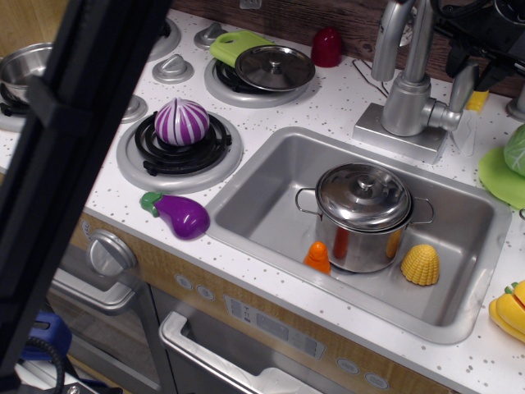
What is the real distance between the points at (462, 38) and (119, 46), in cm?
38.2
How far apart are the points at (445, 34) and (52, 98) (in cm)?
39.8
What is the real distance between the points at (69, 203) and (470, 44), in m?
0.401
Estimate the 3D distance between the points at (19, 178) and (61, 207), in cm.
1.6
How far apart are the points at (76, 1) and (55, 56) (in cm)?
1.8
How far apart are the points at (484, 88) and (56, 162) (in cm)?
43.3
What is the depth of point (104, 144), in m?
0.161
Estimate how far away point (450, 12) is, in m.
0.435
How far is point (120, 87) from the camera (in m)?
0.154
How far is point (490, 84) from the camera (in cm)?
46.5
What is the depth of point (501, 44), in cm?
42.1
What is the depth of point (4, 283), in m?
0.165
